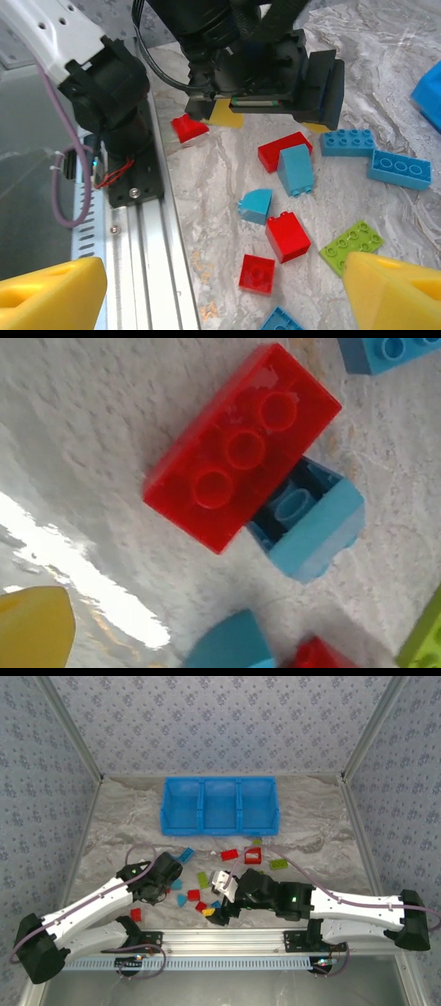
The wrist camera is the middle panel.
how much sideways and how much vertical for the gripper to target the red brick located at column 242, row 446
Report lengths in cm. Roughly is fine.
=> Move 1 cm left and 1 cm up.
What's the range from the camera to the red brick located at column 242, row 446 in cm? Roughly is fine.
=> Looks like 15 cm.
